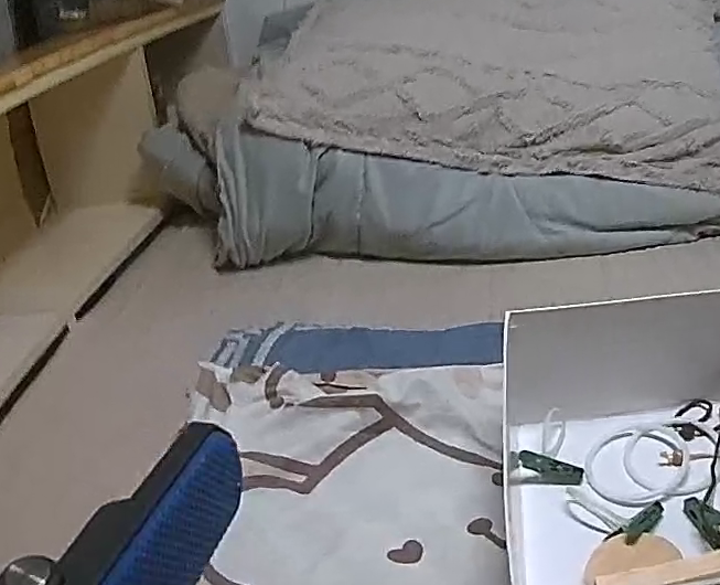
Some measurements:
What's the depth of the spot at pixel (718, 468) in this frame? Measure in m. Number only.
0.46
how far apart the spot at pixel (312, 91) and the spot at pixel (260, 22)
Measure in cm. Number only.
47
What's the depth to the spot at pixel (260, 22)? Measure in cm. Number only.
125
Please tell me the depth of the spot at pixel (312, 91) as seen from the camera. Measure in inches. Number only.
35
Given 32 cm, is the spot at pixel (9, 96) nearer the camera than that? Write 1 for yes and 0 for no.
0
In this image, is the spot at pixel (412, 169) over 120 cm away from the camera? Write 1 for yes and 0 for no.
0
